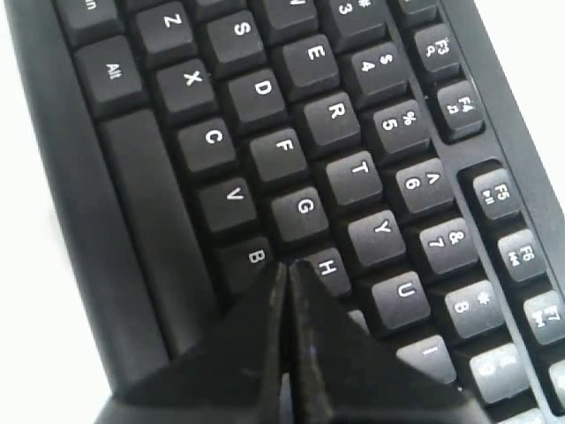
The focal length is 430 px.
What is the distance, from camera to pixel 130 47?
131 mm

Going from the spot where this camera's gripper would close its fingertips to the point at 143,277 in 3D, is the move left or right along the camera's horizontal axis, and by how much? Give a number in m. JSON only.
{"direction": "left", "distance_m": 0.042}

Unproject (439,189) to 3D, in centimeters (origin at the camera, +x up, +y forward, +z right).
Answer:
(0.1, 12.9, 4.7)

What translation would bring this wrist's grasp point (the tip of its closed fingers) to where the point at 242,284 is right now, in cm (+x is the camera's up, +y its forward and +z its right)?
(0.8, 0.4, -1.3)

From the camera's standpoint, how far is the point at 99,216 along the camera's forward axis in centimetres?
12.8

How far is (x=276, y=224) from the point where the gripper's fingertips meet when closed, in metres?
0.03

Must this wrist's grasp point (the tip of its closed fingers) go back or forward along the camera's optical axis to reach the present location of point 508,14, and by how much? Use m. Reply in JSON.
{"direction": "forward", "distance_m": 0.037}

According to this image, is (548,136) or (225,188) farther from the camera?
(548,136)

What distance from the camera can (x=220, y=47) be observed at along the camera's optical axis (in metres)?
0.13

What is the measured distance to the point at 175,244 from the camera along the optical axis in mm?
125

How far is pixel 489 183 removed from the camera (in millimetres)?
129

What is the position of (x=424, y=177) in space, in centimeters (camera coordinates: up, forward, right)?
(0.5, 12.9, 4.2)

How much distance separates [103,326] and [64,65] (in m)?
0.08

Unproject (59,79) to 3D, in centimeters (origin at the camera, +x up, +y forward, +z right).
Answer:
(3.4, 13.2, -6.7)

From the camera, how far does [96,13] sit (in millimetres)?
131

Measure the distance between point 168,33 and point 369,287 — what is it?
0.314 feet

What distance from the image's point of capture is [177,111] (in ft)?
0.42

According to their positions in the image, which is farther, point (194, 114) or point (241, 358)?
point (194, 114)

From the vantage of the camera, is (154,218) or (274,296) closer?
(274,296)

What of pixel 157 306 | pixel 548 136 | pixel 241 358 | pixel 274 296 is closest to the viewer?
pixel 241 358

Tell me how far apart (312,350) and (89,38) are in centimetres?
11.3

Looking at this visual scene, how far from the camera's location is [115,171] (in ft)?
0.42

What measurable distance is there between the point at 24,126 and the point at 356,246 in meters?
0.11

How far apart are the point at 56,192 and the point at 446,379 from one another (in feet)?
0.41

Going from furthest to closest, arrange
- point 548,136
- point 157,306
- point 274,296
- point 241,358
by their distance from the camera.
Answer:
point 548,136, point 157,306, point 274,296, point 241,358

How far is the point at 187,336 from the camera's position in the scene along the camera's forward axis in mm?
123

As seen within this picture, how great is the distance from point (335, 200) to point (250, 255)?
29 mm
